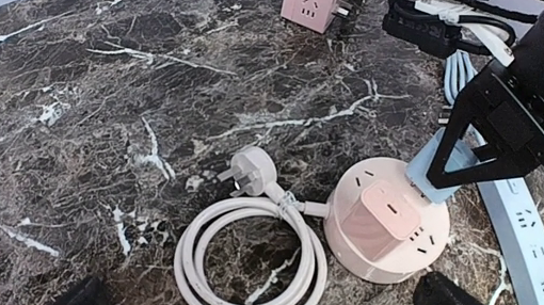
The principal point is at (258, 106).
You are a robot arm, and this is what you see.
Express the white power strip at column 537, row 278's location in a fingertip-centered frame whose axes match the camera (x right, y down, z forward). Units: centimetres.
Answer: 23.4, 9.2, 13.2
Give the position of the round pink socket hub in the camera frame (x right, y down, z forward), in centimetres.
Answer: 7.7, 7.5, 20.5
